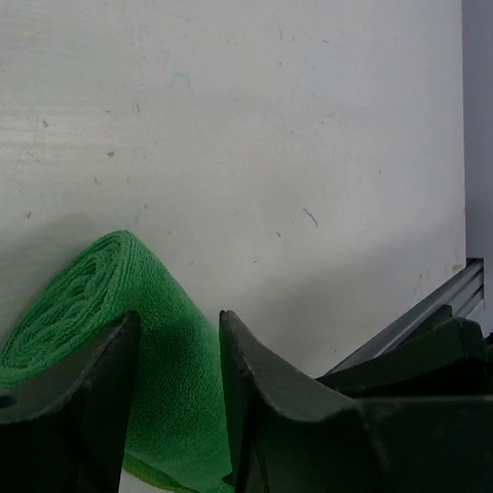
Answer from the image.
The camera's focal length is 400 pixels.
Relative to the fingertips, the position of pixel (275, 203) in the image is higher.
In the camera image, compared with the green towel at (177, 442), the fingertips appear higher.
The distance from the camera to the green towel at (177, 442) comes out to 15 cm.
